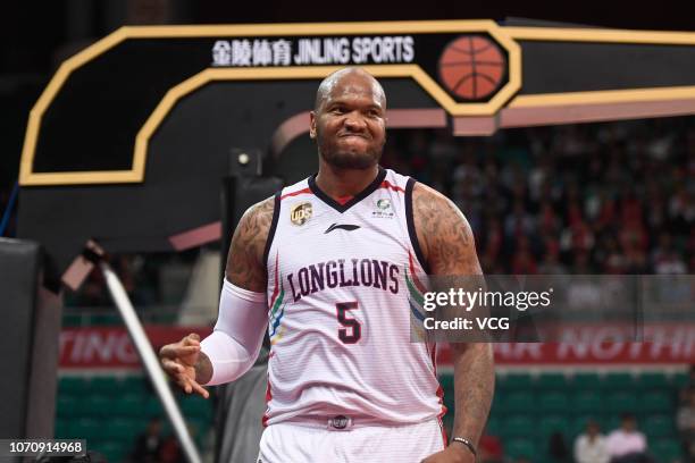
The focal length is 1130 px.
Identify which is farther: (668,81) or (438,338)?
(668,81)

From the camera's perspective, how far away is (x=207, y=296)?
1331 cm

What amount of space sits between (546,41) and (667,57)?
2.01 ft

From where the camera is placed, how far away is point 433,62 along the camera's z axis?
5.84 m

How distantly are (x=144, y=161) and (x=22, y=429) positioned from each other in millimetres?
1510

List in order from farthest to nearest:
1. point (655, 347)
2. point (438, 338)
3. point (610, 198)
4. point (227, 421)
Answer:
point (610, 198) → point (655, 347) → point (227, 421) → point (438, 338)

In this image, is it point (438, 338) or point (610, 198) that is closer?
point (438, 338)

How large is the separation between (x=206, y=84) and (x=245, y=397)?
169cm

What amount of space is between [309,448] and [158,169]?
118 inches

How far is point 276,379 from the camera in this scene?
136 inches

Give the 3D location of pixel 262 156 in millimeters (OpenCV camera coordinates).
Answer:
(-438, -391, 5848)

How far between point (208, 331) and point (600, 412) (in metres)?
4.60

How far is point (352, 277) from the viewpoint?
11.1 ft

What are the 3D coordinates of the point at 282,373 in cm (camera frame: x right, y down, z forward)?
(-20, 43, 343)

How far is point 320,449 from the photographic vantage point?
3.29 meters

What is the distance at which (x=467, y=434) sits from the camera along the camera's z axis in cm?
324

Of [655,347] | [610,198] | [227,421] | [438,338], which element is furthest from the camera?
[610,198]

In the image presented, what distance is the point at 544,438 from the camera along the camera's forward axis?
508 inches

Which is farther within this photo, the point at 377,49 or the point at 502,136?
the point at 502,136

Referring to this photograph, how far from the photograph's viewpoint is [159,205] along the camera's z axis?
600 cm

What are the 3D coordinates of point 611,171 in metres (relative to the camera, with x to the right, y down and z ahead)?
(3.69, -0.83, 15.77)

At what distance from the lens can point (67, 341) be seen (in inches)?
513

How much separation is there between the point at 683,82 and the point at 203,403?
27.8ft
